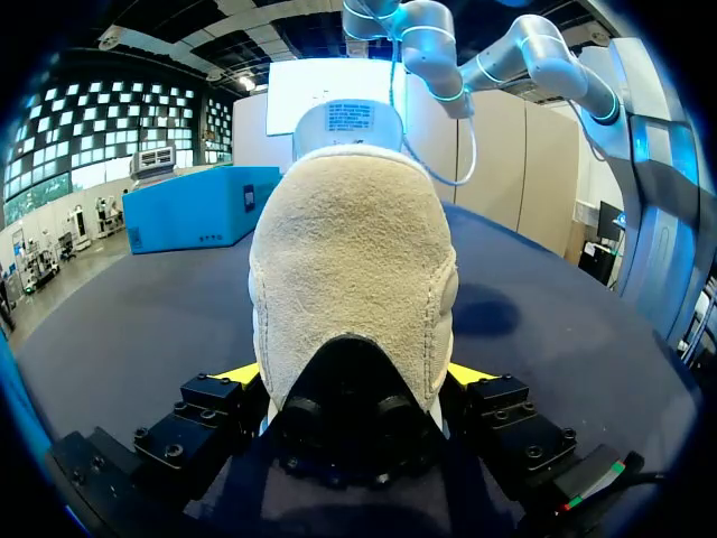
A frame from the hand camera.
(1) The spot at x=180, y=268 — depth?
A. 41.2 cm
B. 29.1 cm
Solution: B
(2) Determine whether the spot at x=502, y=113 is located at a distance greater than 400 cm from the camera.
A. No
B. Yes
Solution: A
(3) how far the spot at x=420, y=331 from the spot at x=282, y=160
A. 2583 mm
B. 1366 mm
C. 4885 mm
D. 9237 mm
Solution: A
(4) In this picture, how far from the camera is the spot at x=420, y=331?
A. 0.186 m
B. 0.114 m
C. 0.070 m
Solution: C
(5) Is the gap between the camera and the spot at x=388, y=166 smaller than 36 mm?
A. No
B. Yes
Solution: A
